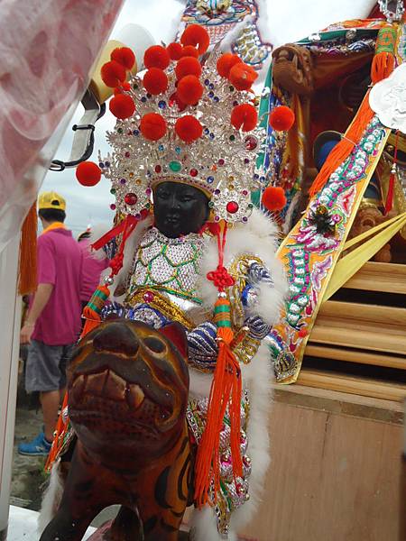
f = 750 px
What's the camera's distance to the gold embroidered sash at (320, 249) in centimeters?
121.6cm
does the camera sit more than 100cm from the red tassel at (219, 396)
no
Tell me how far into the scene the spot at (252, 146) sits, measured from the camera. Use centimeters.
80.2cm
Which is nearest the camera out of the spot at (110, 433) and the ornate jeweled crown at (188, 132)?
the spot at (110, 433)
hey which is further back, the spot at (166, 198) or the spot at (93, 25)
the spot at (166, 198)
What's the spatial distance between the gold embroidered sash at (320, 249) and the ornate jeweled crown at (188, 132) in centimeters?
51.7cm
Using depth, how far is the spot at (110, 433) from the red tassel at (219, 396) in centimeters?
13.8cm
